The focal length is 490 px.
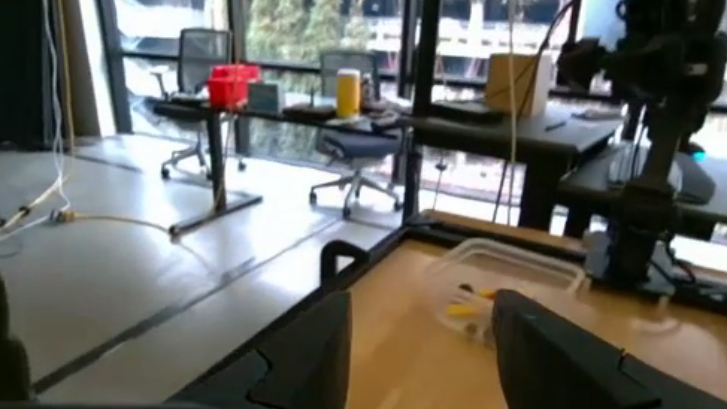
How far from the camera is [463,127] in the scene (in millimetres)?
1145

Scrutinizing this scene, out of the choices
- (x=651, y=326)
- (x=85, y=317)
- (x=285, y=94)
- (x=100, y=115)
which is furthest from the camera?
(x=100, y=115)

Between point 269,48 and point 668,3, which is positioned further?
point 269,48

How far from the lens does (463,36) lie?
3110 mm

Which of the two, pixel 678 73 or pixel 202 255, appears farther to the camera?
pixel 202 255

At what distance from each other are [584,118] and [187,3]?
12.608ft

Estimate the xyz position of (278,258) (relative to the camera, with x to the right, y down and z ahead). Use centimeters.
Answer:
(-47.4, 30.7, 271.1)

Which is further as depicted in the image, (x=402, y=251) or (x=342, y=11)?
(x=342, y=11)

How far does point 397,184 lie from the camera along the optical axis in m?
3.645

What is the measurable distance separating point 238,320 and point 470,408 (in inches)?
70.81

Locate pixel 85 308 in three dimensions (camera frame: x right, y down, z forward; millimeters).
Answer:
(-1228, 460, 2140)

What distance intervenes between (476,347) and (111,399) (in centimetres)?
150.7

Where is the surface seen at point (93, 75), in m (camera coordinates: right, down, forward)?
(-2.434, -1.160, 4.471)

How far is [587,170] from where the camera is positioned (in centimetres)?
108.5

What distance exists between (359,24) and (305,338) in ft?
12.183

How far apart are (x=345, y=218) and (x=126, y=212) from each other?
1438 millimetres

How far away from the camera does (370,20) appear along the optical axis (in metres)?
3.507

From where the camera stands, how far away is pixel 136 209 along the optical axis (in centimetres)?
326.4

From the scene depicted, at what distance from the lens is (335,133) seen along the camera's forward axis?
3.393 meters

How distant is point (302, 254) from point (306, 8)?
1.988 m

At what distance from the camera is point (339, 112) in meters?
2.395

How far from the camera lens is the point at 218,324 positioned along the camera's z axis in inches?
81.91

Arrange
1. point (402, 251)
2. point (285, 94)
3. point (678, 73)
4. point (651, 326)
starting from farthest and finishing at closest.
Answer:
point (285, 94)
point (402, 251)
point (651, 326)
point (678, 73)
